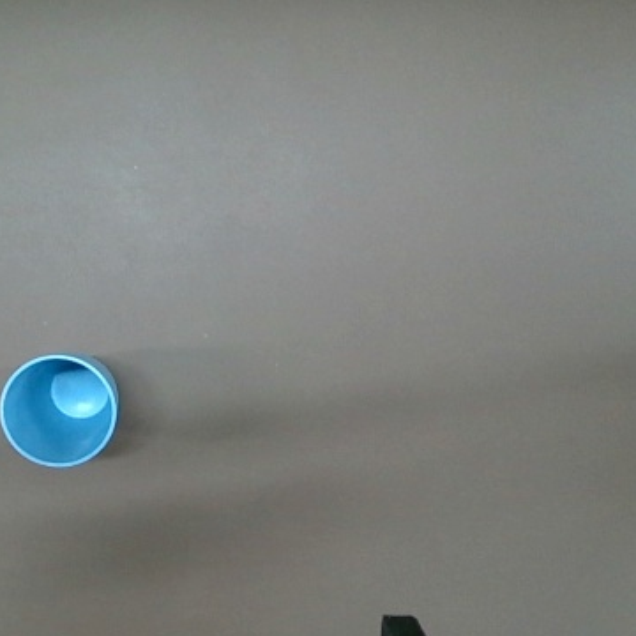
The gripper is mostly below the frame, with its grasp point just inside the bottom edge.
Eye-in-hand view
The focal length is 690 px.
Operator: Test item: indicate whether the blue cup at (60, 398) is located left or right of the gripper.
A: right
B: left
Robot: B: left
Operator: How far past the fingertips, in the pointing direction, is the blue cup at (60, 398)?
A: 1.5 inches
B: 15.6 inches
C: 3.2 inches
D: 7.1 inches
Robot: B: 15.6 inches
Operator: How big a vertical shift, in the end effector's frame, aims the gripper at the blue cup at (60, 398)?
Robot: 0.2 inches up.
